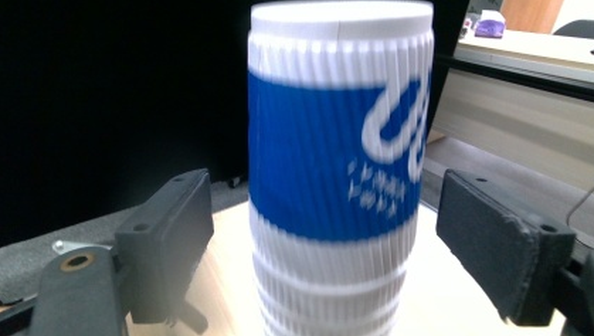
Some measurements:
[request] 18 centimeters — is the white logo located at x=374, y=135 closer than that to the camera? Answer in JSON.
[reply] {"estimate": true}
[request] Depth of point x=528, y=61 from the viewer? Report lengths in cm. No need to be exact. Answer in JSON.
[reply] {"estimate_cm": 133}
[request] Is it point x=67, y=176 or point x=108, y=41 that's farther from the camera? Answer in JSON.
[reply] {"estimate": "point x=67, y=176"}
